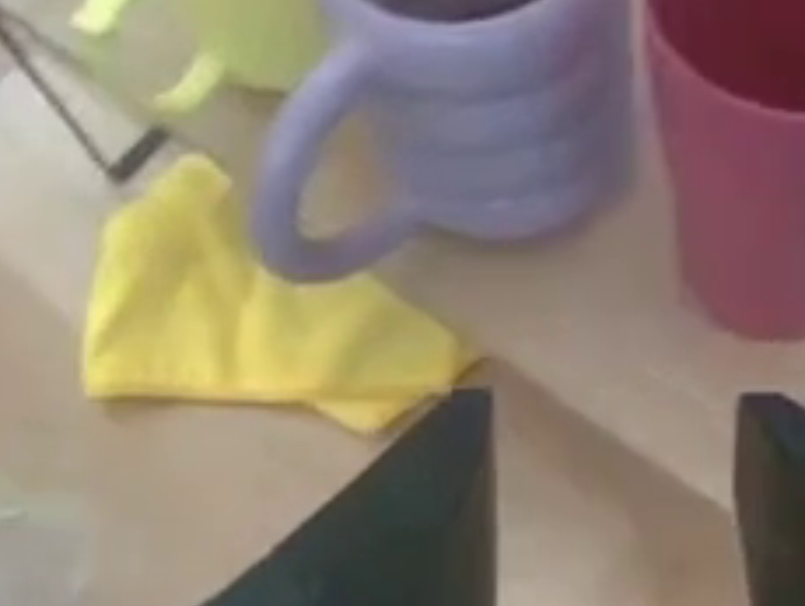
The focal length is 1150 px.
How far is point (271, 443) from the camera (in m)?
0.509
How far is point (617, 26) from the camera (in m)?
0.313
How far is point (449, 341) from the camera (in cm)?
50.9
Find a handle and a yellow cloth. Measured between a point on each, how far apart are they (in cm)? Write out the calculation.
Handle: at (306, 257), depth ≈ 32.0 cm
Yellow cloth: at (204, 331), depth ≈ 52.3 cm
Gap across the image ≈ 9.4 cm
Depth gap = 52.3 - 32.0 = 20.3 cm
Straight-line distance = √(gap across the image² + depth gap²) = √(9.4² + 20.3²) = 22.4 cm
